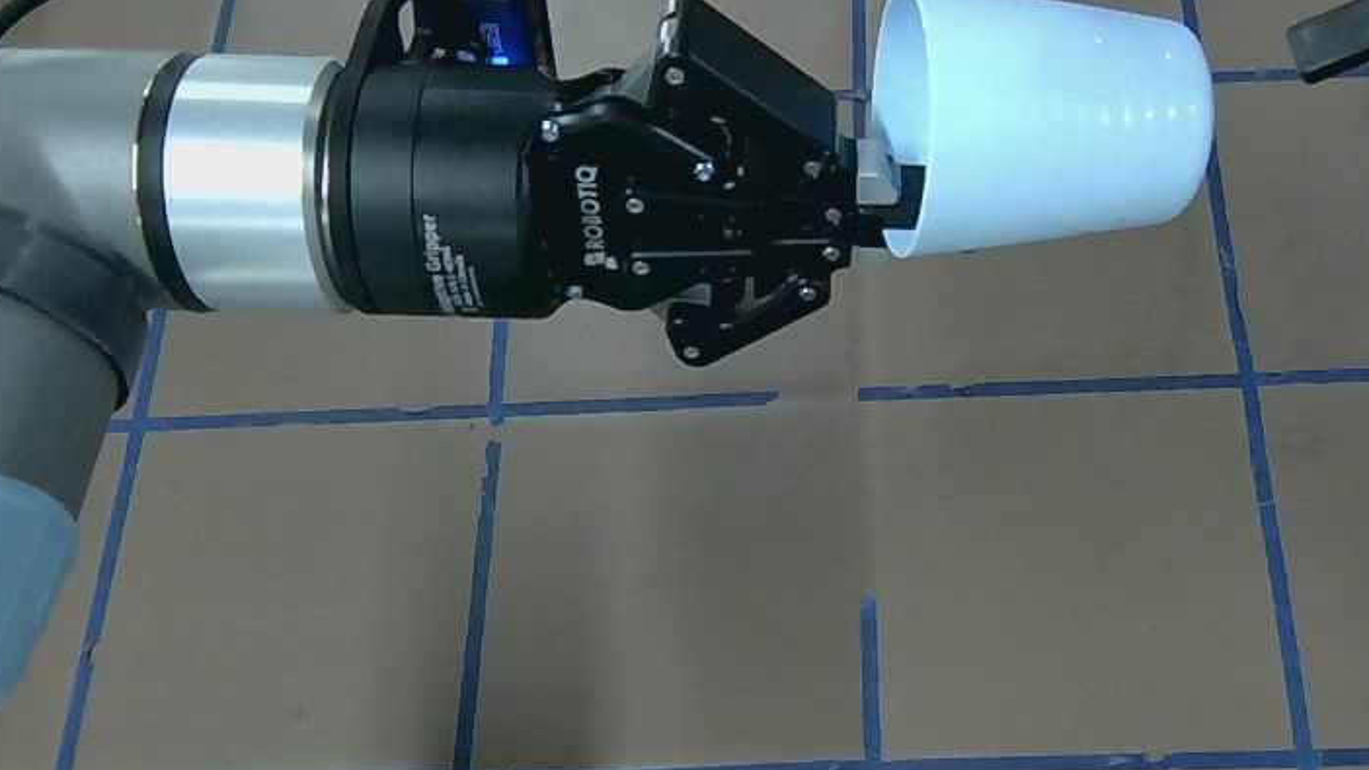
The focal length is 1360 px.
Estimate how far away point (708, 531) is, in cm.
85.6
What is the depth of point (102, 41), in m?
1.050
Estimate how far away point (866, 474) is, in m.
0.864
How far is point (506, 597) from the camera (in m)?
0.840
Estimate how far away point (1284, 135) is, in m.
0.947
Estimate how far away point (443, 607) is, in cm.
83.9
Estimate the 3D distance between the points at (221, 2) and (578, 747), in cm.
65.3
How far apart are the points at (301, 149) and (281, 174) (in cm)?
0.9
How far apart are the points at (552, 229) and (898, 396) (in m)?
0.499
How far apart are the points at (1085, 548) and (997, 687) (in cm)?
10.3
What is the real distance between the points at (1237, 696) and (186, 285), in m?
0.617
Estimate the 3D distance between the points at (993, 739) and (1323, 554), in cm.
23.2
